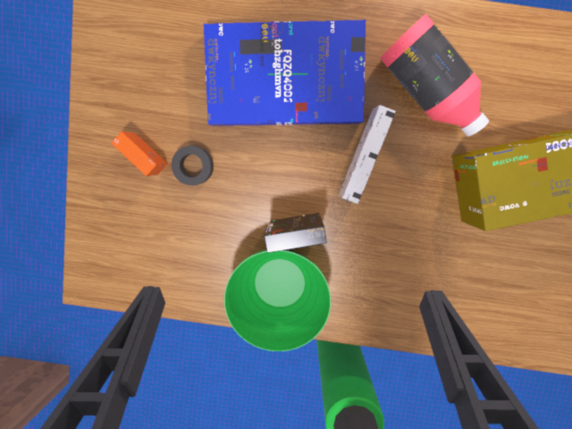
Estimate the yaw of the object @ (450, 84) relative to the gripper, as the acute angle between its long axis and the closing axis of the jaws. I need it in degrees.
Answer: 47
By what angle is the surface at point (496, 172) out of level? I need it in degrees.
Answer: 0
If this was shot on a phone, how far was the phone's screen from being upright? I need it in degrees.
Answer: 81
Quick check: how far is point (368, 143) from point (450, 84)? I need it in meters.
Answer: 0.113
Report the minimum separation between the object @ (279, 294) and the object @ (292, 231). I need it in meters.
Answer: 0.005
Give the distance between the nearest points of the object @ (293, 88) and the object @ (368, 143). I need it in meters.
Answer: 0.009
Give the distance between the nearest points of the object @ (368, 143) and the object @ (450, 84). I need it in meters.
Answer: 0.031
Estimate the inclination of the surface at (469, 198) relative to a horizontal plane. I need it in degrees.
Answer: 90
